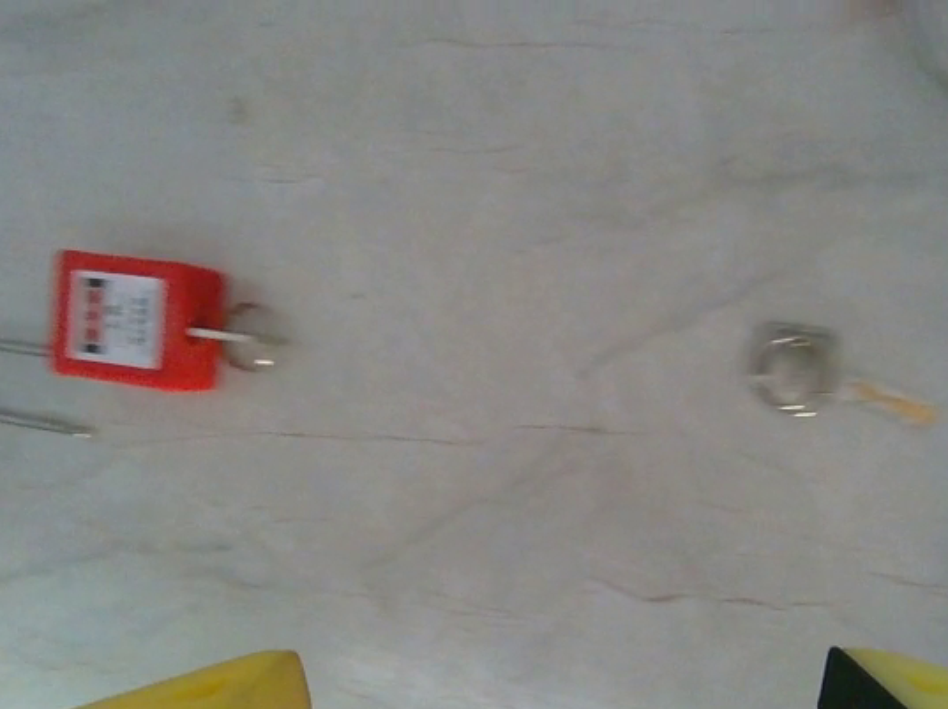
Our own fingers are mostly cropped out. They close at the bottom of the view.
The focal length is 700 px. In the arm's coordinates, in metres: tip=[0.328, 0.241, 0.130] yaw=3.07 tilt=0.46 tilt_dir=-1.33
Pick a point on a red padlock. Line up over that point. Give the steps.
Red padlock: at (122, 320)
Going straight down, the gripper lands at: (621, 533)
Error right in the picture ≈ -0.147 m
Error up in the picture ≈ 0.067 m
Picture right, in the arm's axes = (cos(yaw), sin(yaw)) = (cos(3.07), sin(3.07)) = (-0.997, 0.072)
Picture up, in the arm's axes = (-sin(yaw), cos(yaw)) = (-0.072, -0.997)
Move = error right × picture right + error up × picture up = -0.147 × (-0.997, 0.072) + 0.067 × (-0.072, -0.997) = (0.142, -0.077) m
New position = tip + move = (0.328, 0.241) + (0.142, -0.077) = (0.470, 0.164) m
Length of the move = √(0.142² + (-0.077)²) = 0.162 m
Lined up before moving (within 0.02 m)? 0.162 ≥ 0.02, so no
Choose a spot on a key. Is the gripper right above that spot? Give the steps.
Key: at (240, 337)
Going straight down, the gripper lands at: (621, 533)
Error right in the picture ≈ -0.111 m
Error up in the picture ≈ 0.060 m
Picture right, in the arm's axes = (cos(yaw), sin(yaw)) = (cos(3.07), sin(3.07)) = (-0.997, 0.072)
Picture up, in the arm's axes = (-sin(yaw), cos(yaw)) = (-0.072, -0.997)
Move = error right × picture right + error up × picture up = -0.111 × (-0.997, 0.072) + 0.060 × (-0.072, -0.997) = (0.106, -0.068) m
New position = tip + move = (0.328, 0.241) + (0.106, -0.068) = (0.434, 0.173) m
Length of the move = √(0.106² + (-0.068)²) = 0.126 m
Lined up (within 0.02 m)? 0.126 ≥ 0.02, so no
